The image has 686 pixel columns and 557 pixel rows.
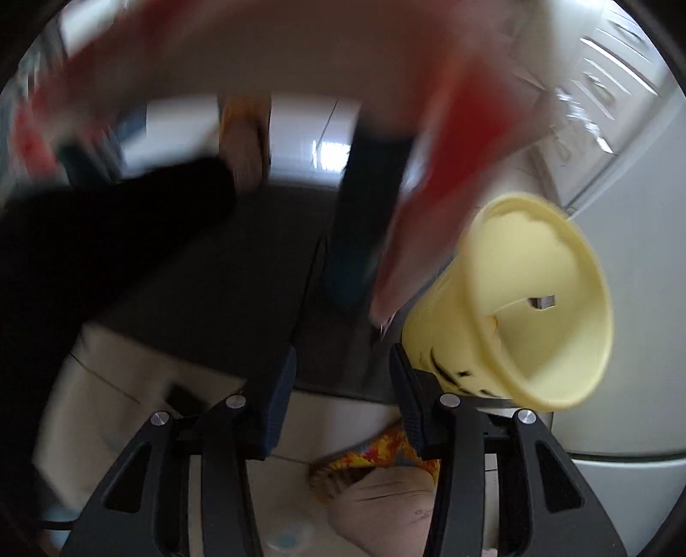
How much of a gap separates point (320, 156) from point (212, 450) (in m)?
0.587

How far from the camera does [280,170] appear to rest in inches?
20.14

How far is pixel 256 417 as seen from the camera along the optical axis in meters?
0.072

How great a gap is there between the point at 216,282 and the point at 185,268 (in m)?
0.075

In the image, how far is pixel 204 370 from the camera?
36.5 centimetres

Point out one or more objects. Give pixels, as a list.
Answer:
- hanging cloth (450, 141)
- pale yellow bin (527, 317)
- dark table leg (369, 223)

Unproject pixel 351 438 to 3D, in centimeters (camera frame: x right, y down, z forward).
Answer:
(1.2, 22.9, 35.5)

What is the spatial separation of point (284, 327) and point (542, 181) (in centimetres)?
83.6

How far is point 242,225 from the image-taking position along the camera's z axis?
1.504ft

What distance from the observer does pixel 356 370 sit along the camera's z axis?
39.1 cm

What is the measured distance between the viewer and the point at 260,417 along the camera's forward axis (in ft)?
0.234

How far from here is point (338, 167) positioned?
1.727ft

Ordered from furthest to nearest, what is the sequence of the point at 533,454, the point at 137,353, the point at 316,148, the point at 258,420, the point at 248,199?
1. the point at 316,148
2. the point at 248,199
3. the point at 137,353
4. the point at 258,420
5. the point at 533,454

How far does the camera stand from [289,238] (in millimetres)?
457

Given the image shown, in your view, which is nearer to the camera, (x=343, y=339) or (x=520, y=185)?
(x=343, y=339)

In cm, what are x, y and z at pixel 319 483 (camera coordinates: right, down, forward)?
(-3.1, 25.8, 27.8)

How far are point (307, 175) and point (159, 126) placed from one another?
0.527 metres
